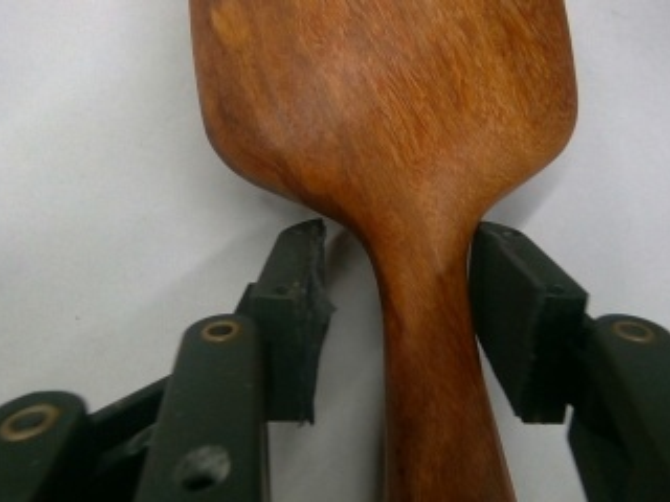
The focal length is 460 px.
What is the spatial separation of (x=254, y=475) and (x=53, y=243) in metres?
0.095

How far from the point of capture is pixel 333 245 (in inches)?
4.48

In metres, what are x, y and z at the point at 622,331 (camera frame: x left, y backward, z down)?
(-0.042, -0.064, 0.012)

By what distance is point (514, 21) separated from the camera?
0.275ft

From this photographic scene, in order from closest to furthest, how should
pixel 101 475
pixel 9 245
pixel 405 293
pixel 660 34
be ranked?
pixel 101 475 → pixel 405 293 → pixel 9 245 → pixel 660 34

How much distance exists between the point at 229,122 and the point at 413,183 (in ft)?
0.115

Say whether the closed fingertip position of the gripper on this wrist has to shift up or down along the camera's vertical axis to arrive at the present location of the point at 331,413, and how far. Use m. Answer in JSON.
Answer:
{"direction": "down", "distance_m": 0.035}

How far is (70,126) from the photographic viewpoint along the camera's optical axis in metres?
0.123

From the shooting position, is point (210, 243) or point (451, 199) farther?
point (210, 243)

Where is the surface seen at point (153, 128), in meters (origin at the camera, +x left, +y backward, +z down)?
(0.049, -0.124, -0.033)

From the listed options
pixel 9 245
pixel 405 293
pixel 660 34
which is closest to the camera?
pixel 405 293

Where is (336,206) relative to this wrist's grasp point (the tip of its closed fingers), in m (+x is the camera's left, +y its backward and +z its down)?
(0.014, 0.029, -0.010)

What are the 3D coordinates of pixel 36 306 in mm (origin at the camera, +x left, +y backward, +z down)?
(69, -108, 13)

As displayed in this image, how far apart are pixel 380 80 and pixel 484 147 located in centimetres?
2.3

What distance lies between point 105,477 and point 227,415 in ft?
0.072

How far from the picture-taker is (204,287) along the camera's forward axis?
11.1cm

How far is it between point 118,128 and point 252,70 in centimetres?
5.9

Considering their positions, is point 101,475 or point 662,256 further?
point 662,256

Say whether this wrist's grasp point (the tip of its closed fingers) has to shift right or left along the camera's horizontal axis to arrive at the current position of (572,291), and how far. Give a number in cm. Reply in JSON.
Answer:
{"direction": "right", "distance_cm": 2.2}

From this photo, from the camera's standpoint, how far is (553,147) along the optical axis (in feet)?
0.288

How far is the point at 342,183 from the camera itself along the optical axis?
8.1 centimetres

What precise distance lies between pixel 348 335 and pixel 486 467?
44mm

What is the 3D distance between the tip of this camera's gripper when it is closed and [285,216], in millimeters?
30

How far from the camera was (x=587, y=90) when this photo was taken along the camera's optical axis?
0.138 meters

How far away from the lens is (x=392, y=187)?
3.17 inches

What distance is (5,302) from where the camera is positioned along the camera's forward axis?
10.7cm

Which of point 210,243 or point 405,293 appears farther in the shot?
point 210,243
